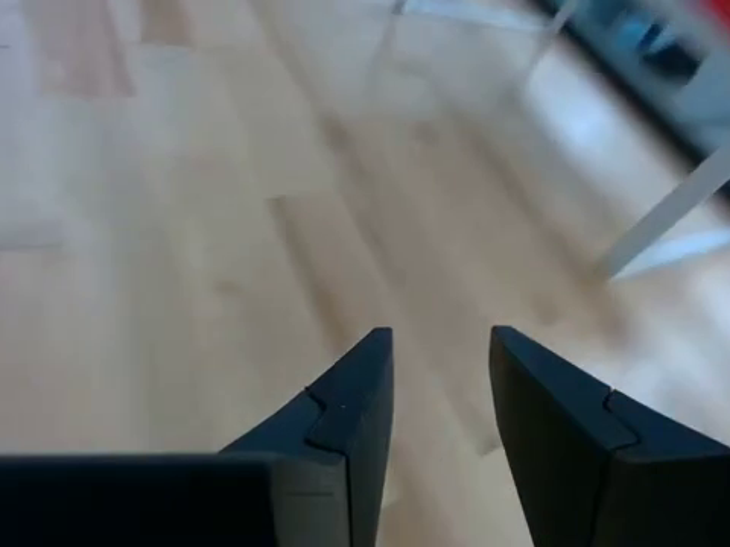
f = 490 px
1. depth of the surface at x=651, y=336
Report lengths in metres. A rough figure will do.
0.28 m or so.
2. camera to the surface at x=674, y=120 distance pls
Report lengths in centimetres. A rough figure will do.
Its depth is about 45 cm.
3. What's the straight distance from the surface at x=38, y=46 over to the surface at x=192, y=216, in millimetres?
I get 138 mm.
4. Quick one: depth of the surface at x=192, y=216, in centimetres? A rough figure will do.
Maybe 24 cm.
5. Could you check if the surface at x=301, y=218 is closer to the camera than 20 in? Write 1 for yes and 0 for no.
1
